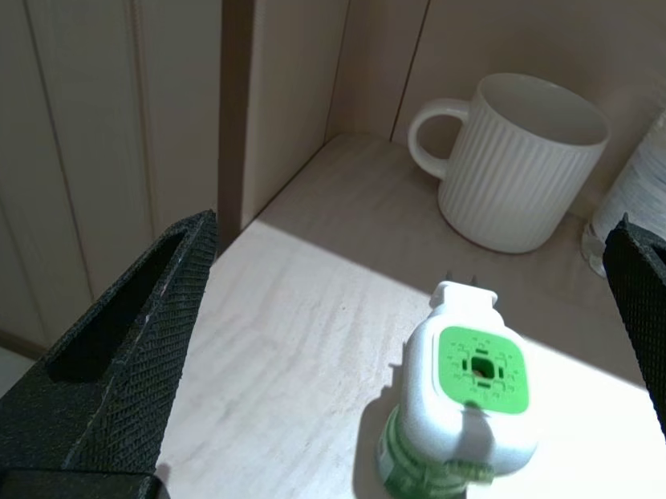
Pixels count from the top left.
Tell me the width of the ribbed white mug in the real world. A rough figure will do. 114 mm.
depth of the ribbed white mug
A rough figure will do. 302 mm.
